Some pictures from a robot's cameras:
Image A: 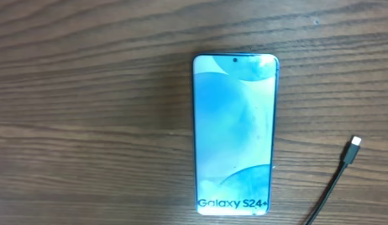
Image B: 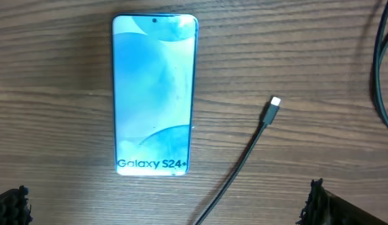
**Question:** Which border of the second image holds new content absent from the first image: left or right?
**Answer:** Right.

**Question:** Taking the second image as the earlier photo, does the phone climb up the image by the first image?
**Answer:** No.

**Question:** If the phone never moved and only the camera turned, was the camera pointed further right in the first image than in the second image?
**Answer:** No.

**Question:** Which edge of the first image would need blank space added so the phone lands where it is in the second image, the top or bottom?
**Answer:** Bottom.

